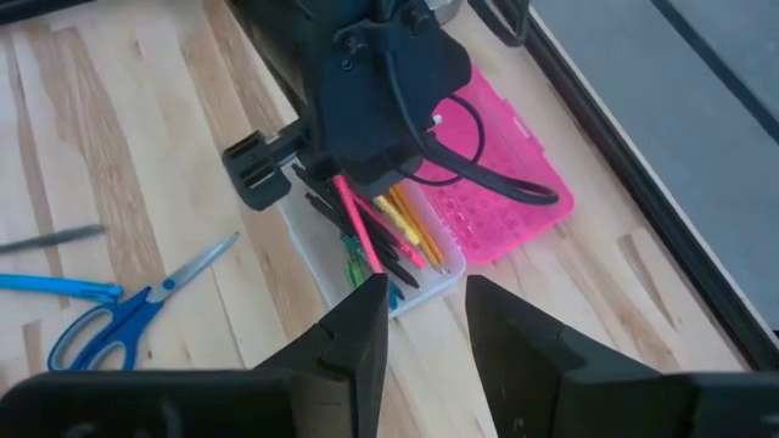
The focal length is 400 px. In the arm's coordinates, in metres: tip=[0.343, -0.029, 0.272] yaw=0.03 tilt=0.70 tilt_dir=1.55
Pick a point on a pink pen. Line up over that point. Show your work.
Pink pen: pixel (404, 245)
Going straight down, the gripper lands at: (389, 341)
Offset right in the picture ~ 0.014 m
Offset up in the picture ~ 0.093 m
Picture right, in the arm's axes = (cos(yaw), sin(yaw)) = (cos(0.03), sin(0.03)) = (1.000, 0.030)
Picture up, in the arm's axes = (-sin(yaw), cos(yaw)) = (-0.030, 1.000)
Move = offset right * picture right + offset up * picture up = 0.014 * (1.000, 0.030) + 0.093 * (-0.030, 1.000) = (0.011, 0.093) m
Target = tip + move = (0.343, -0.029) + (0.011, 0.093) = (0.354, 0.064) m
Distance to move = sqrt(0.011**2 + 0.093**2) = 0.094 m
Lined up already (within 0.02 m)? 0.094 >= 0.02, so no
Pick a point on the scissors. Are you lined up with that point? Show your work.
Scissors: pixel (134, 312)
Going straight down, the gripper lands at: (389, 341)
Offset right in the picture ~ -0.241 m
Offset up in the picture ~ 0.022 m
Picture right, in the arm's axes = (cos(yaw), sin(yaw)) = (cos(0.03), sin(0.03)) = (1.000, 0.030)
Picture up, in the arm's axes = (-sin(yaw), cos(yaw)) = (-0.030, 1.000)
Move = offset right * picture right + offset up * picture up = -0.241 * (1.000, 0.030) + 0.022 * (-0.030, 1.000) = (-0.242, 0.015) m
Target = tip + move = (0.343, -0.029) + (-0.242, 0.015) = (0.101, -0.014) m
Distance to move = sqrt((-0.242)**2 + 0.015**2) = 0.242 m
Lined up (within 0.02 m)? 0.242 >= 0.02, so no
